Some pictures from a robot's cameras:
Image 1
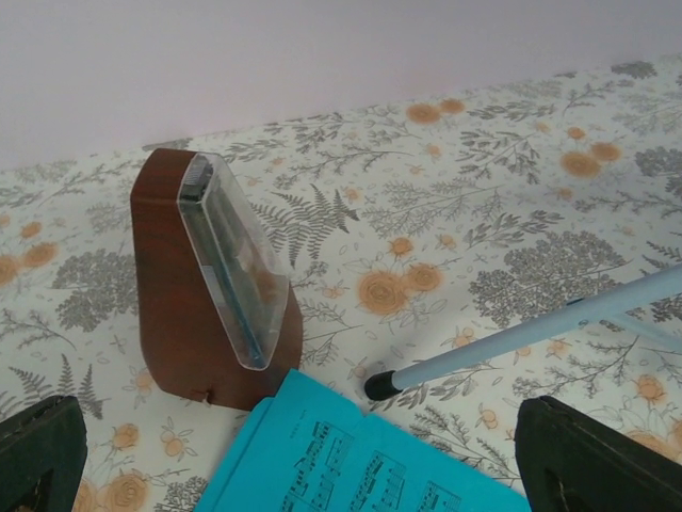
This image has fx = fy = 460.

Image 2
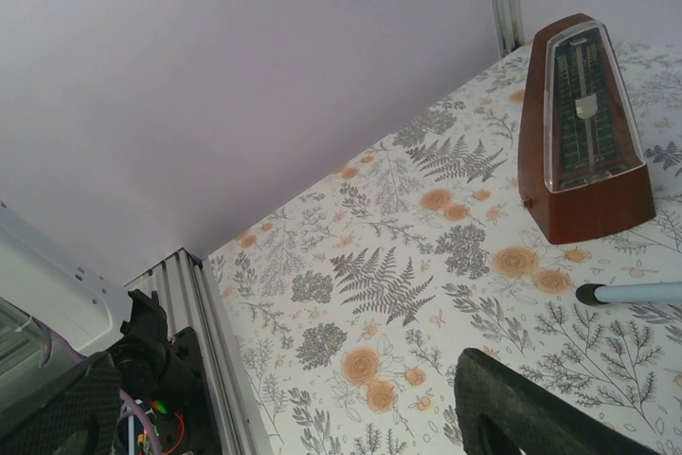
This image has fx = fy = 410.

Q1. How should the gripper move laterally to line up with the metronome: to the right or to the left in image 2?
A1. right

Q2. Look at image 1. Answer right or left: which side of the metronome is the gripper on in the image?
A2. right

